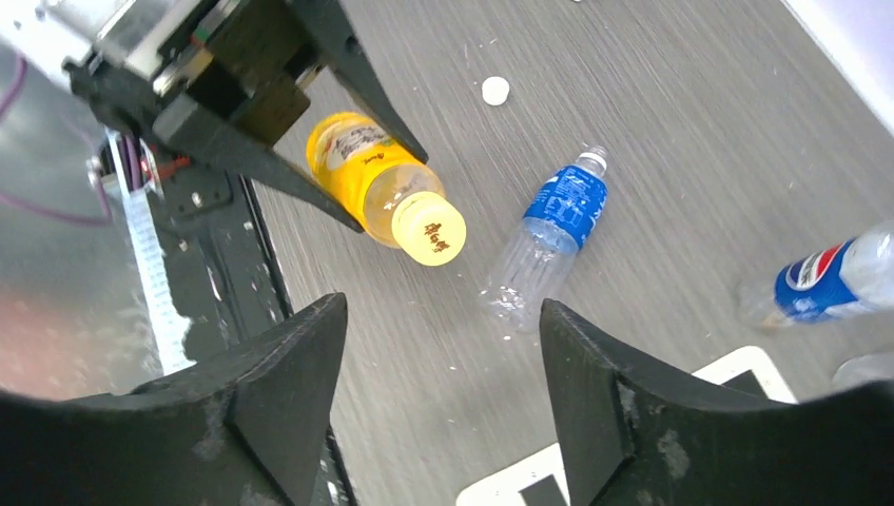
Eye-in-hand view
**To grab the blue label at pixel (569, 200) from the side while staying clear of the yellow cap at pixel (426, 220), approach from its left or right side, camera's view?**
Right.

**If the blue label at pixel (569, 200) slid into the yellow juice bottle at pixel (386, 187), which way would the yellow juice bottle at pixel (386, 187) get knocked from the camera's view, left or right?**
Left.

